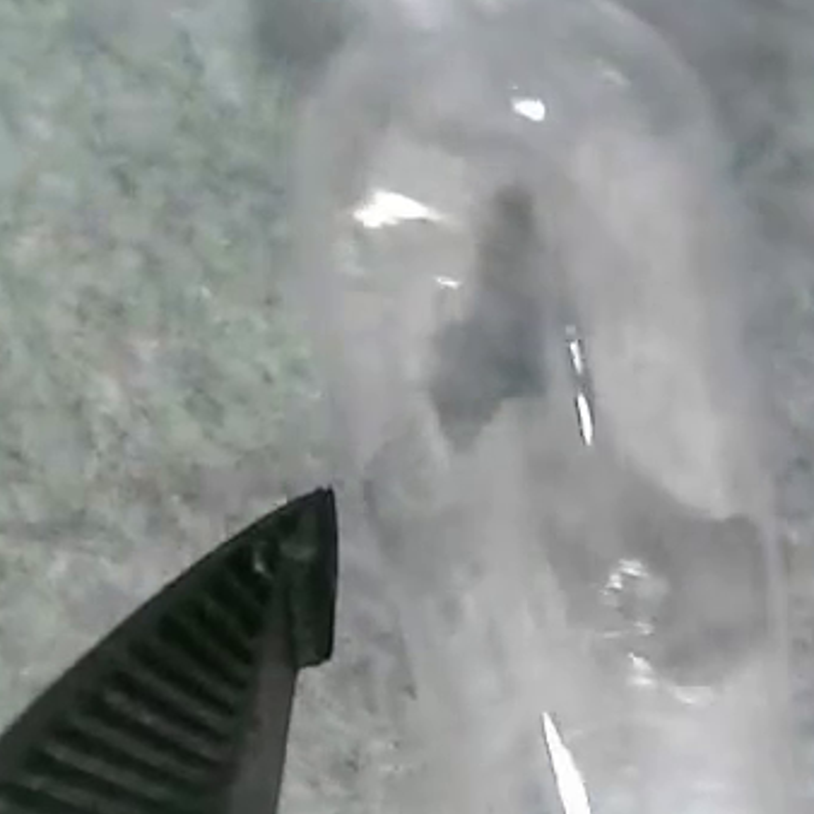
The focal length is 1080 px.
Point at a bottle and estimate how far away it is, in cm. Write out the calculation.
Pixel: (518, 208)
Edges: (332, 405), (743, 354)
Span in pixels = sqrt((743 - 332)**2 + (405 - 354)**2) = 414 px
True span ~ 5.1 cm
Distance from the camera = focal length * true span / span in pixels = 1080 * 5.1 / 414 = 13.3 cm
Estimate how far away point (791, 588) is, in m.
0.144
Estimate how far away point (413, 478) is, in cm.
14.0
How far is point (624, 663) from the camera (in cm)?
14.7
